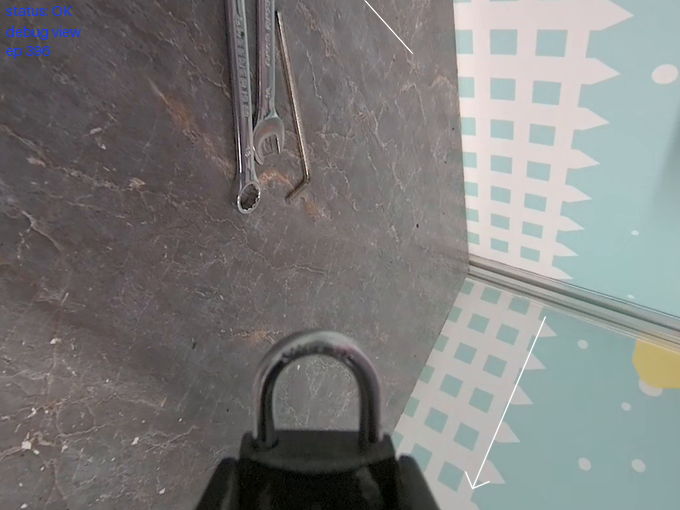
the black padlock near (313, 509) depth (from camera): 9cm
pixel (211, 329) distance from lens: 28cm
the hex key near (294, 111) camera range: 29cm
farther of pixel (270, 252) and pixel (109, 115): Pixel (270, 252)
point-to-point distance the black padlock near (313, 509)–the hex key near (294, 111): 25cm
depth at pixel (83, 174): 19cm
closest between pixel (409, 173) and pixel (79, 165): Pixel (79, 165)
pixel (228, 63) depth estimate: 24cm
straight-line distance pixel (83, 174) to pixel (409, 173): 35cm
